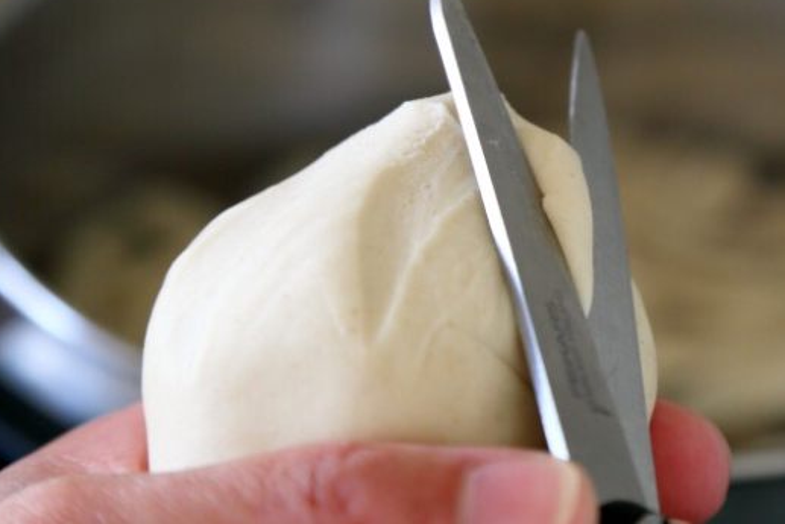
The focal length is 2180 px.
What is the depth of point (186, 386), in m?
0.358
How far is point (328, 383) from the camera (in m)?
0.351
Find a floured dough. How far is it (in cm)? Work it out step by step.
Pixel: (357, 306)
Edge pixels: (148, 397), (585, 205)
Size in the image = sqrt((585 - 148)**2 + (397 - 205)**2) = 477 px
Actual size ~ 7.8 cm
Depth = focal length * actual size / size in the image = 2180 * 7.8 / 477 = 35.6 cm
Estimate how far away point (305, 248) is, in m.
0.360
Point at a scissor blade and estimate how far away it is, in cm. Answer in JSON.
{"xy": [535, 269], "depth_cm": 35.4}
